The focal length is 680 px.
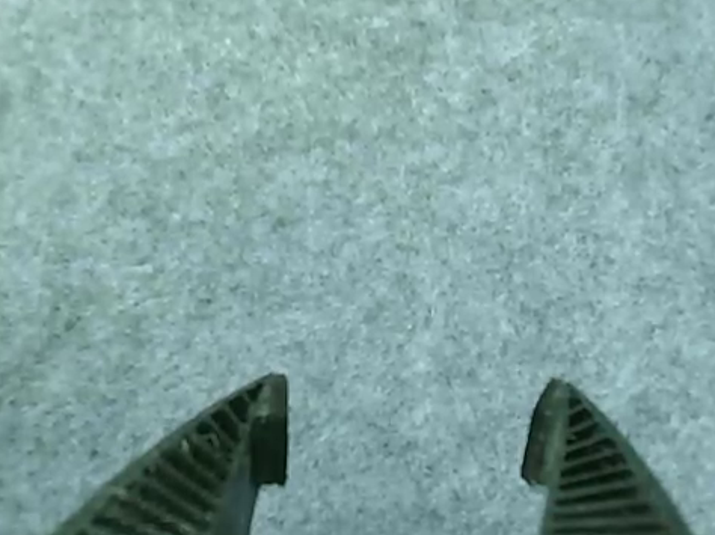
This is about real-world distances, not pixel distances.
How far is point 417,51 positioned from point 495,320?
0.07 meters

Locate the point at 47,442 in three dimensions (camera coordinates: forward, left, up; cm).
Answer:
(13.3, 6.1, -3.5)

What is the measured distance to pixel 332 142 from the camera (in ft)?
0.52

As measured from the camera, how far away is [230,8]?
6.44 inches

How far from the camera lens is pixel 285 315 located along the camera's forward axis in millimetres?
147

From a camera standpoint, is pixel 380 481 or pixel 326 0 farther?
pixel 326 0

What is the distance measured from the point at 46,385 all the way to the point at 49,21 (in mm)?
82

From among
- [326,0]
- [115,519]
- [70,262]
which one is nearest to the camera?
[115,519]

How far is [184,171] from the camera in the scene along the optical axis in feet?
0.49

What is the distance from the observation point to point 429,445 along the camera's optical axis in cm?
14.7

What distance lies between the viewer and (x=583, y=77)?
7.00 inches

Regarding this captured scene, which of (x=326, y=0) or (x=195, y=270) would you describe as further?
(x=326, y=0)

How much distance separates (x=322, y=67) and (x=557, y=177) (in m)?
0.06

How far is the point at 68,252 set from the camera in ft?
0.47

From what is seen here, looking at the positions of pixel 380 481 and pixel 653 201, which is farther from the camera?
pixel 653 201

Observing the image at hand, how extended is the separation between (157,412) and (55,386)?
2.1 cm

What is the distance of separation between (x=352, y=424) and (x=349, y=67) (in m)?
0.09

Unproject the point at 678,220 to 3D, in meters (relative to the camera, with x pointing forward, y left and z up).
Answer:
(0.173, -0.080, 0.012)

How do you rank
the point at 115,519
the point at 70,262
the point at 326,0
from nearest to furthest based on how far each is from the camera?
the point at 115,519 < the point at 70,262 < the point at 326,0

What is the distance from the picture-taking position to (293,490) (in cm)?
13.9

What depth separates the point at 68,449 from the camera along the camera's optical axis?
0.13 metres

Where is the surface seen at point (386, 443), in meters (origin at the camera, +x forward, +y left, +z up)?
(0.145, -0.006, -0.038)

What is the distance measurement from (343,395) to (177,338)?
0.04 m
